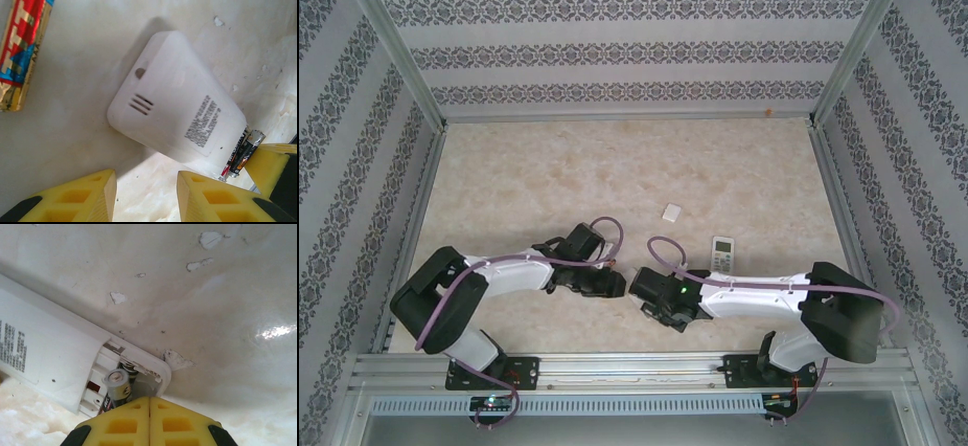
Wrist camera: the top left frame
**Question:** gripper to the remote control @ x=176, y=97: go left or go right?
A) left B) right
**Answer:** B

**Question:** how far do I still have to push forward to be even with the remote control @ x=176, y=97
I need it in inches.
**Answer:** 0.4 inches.

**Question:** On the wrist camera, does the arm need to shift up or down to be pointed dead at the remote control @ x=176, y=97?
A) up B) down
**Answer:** A

